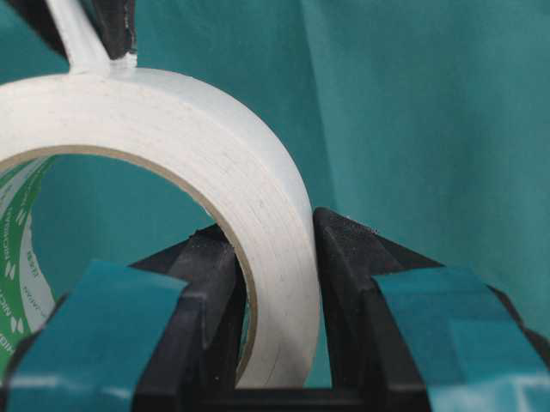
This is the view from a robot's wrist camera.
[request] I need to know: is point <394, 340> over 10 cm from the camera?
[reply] No.
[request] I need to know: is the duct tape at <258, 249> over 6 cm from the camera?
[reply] Yes.
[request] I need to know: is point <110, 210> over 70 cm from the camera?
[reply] No.
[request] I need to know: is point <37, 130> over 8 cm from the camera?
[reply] Yes.
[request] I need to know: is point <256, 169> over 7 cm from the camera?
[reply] Yes.
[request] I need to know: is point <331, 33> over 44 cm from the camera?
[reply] No.
